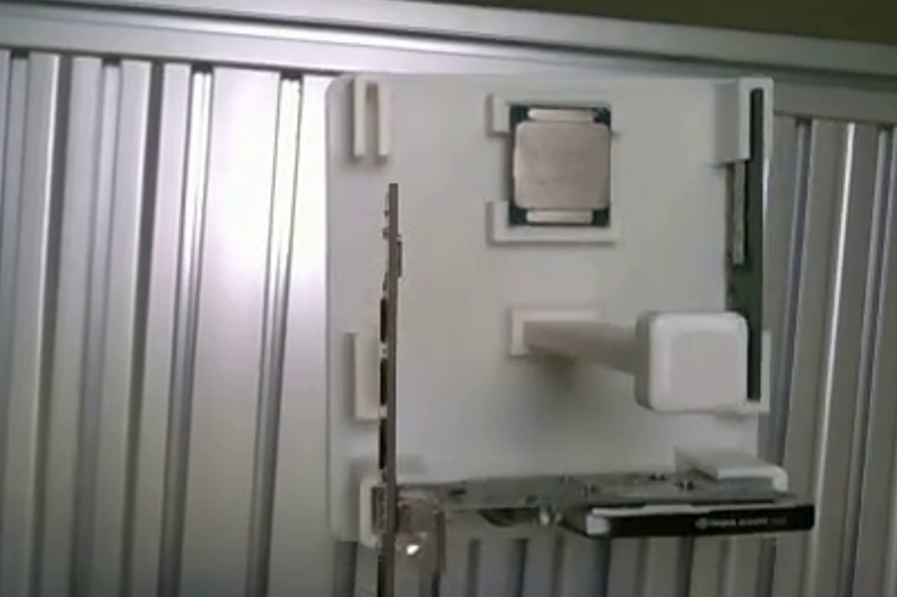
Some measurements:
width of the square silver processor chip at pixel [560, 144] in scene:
4 centimetres
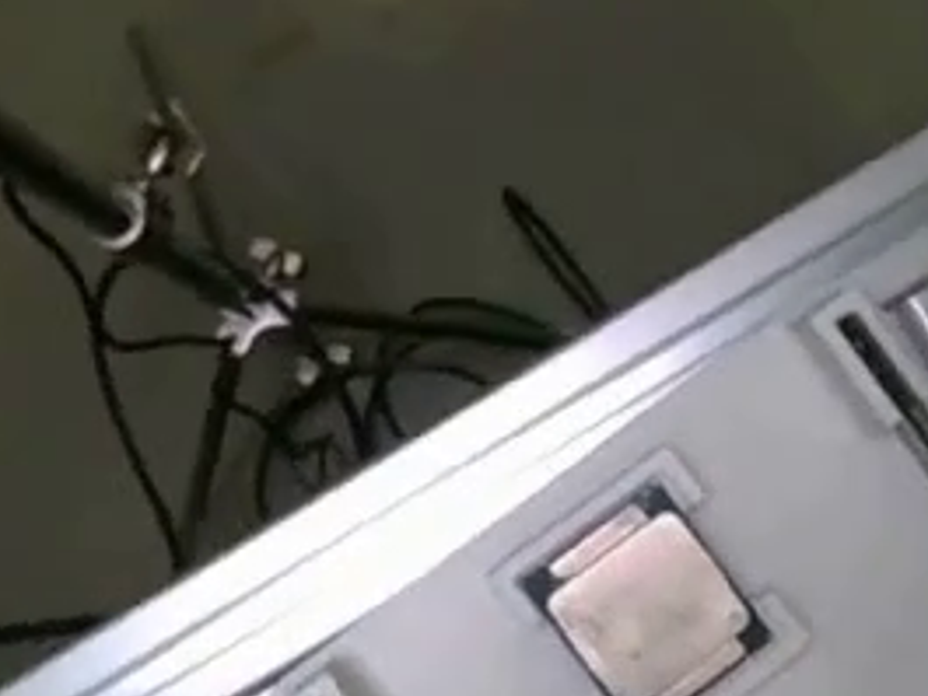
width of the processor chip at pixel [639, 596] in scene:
4 centimetres
